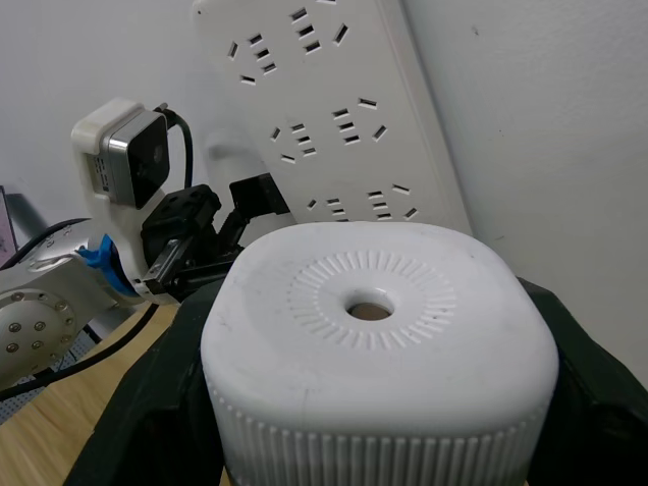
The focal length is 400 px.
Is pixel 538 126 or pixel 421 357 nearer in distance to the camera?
pixel 421 357

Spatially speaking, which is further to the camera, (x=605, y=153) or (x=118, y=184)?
(x=118, y=184)

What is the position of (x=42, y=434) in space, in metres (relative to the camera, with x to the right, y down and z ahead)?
(-0.339, 0.230, 0.472)

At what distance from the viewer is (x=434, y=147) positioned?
16.7 cm

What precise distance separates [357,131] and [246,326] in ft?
0.427

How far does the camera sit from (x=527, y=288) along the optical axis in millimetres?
81

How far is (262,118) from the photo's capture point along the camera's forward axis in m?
0.192

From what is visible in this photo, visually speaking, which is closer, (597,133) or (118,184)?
(597,133)

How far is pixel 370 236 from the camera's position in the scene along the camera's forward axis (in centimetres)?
9.1

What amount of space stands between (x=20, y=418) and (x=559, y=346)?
0.654 meters

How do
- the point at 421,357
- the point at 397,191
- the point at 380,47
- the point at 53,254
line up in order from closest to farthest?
1. the point at 421,357
2. the point at 380,47
3. the point at 397,191
4. the point at 53,254

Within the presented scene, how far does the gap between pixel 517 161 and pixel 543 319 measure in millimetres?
130

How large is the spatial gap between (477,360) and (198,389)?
4.3cm

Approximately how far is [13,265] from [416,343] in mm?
292

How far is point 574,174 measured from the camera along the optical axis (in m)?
0.167

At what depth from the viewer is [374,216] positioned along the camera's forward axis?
0.200m

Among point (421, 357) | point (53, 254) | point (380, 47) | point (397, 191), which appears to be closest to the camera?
point (421, 357)

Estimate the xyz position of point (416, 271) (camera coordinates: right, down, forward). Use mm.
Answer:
(19, 6, 81)

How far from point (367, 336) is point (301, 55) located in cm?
13.6

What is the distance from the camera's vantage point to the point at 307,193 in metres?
0.210

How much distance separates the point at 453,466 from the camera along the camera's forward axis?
6.0 centimetres

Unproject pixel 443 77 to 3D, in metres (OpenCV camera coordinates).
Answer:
(0.053, -0.073, 0.173)

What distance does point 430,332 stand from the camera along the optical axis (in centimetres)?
6.6
